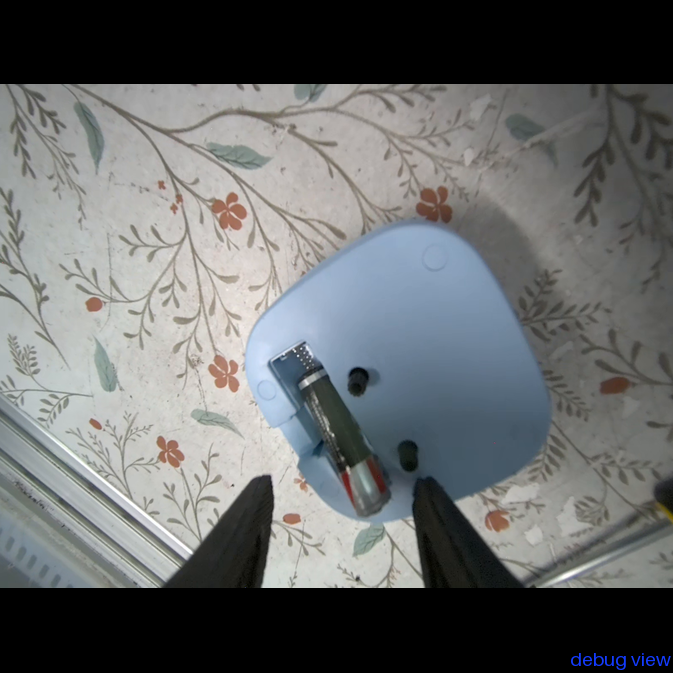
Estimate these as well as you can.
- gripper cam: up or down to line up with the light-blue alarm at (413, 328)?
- From the wrist cam's viewpoint, getting the tool on the light-blue alarm at (413, 328) means going up.
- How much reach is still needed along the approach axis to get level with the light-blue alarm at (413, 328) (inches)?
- Moving straight along its axis, the tool tip reaches the level of the light-blue alarm at (413, 328) after 0.6 inches.
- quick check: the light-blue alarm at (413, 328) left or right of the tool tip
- Relative to the gripper, the light-blue alarm at (413, 328) is on the right.
